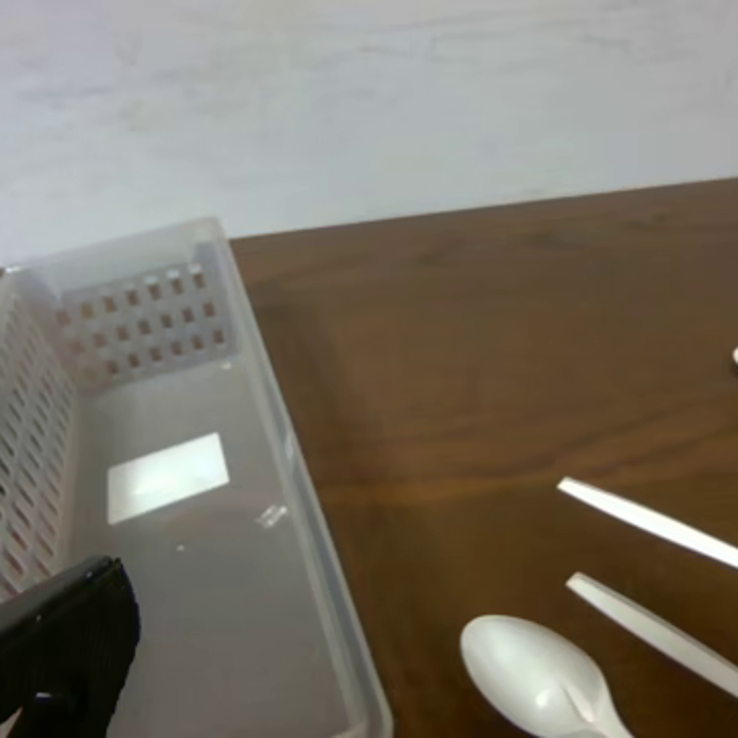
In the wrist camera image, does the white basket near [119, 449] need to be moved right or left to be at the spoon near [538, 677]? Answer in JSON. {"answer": "right"}
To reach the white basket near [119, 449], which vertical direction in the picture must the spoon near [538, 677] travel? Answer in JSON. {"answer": "up"}
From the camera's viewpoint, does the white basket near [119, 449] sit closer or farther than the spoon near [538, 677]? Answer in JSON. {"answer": "farther"}
